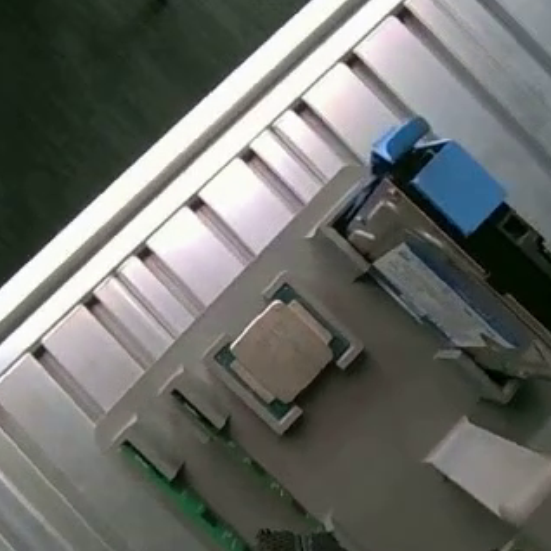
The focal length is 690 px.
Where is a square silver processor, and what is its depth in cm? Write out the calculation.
Location: (279, 352)
Edges: (250, 385), (314, 318)
Size in the image = √((314 − 250)² + (385 − 318)²) = 93 px
Actual size ≈ 4.9 cm
Depth = focal length × actual size ÷ size in the image = 690 × 4.9 ÷ 93 = 36.4 cm
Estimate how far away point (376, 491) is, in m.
0.365
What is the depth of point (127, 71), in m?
1.251
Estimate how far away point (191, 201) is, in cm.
38.4
